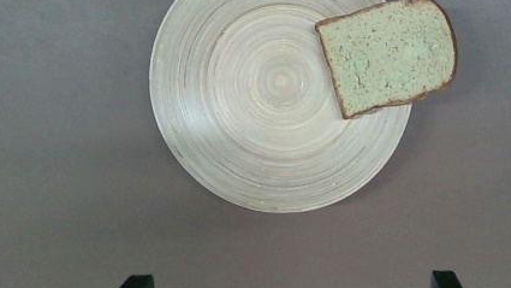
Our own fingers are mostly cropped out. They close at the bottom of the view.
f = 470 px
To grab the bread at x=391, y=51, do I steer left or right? From what I can see, right.
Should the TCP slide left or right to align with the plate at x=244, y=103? I'd say left.
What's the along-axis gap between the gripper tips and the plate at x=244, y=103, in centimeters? Estimated 40.5 centimeters.
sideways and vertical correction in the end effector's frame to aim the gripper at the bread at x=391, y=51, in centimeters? Shift 8.1 centimeters to the right and 9.0 centimeters up.
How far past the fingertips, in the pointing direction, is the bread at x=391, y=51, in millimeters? Around 346 millimeters to go.
